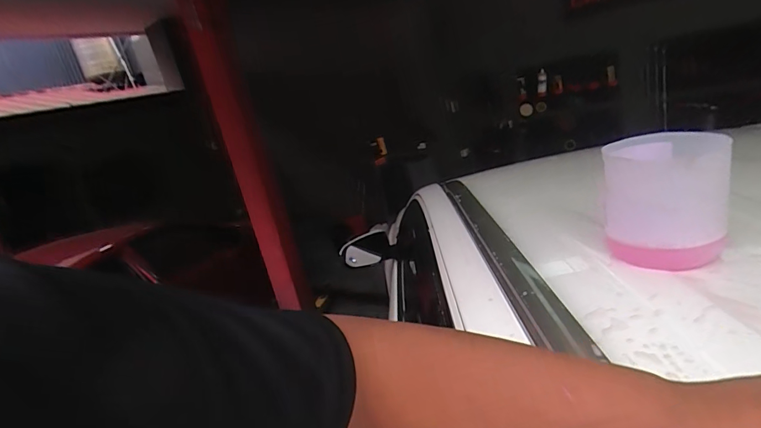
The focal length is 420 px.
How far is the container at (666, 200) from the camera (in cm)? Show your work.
Opposite edges: (667, 131), (666, 270)
True size ≈ 19.5 cm
Size in pixels = √((667 - 666)² + (270 - 131)²) = 139 px
Distance = focal length × true size / size in pixels = 420 × 19.5 / 139 = 58.9 cm
